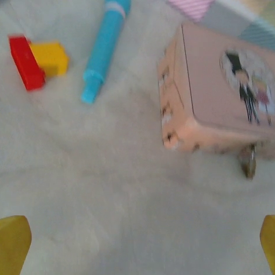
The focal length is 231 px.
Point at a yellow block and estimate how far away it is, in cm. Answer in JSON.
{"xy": [50, 58], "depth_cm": 29.2}
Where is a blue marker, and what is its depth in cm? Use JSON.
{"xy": [105, 50], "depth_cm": 33.1}
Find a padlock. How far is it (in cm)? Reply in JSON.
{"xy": [248, 161], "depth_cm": 37.2}
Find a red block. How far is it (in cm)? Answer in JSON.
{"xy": [25, 62], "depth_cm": 27.6}
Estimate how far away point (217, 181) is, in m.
0.359
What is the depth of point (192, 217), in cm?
31.8
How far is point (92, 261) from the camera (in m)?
0.252
